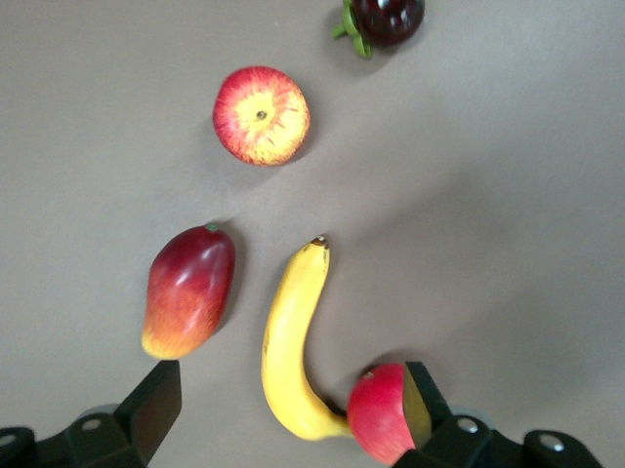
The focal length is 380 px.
The estimated depth of the spot at [79, 444] from the camera is 96mm.
The spot at [31, 68] has a depth from the camera of 334mm.
The range from the camera to the spot at [35, 452] is 99mm.
Measured from the camera, the spot at [207, 140] is 340mm away.
The spot at [408, 173] sits 341mm from the camera.
Along the camera's viewing axis, the spot at [151, 20] is 329mm out.
The spot at [485, 157] appears at a camera distance of 338mm.
The 3D distance between the spot at [31, 68] and the spot at [79, 444] comes to 368mm.
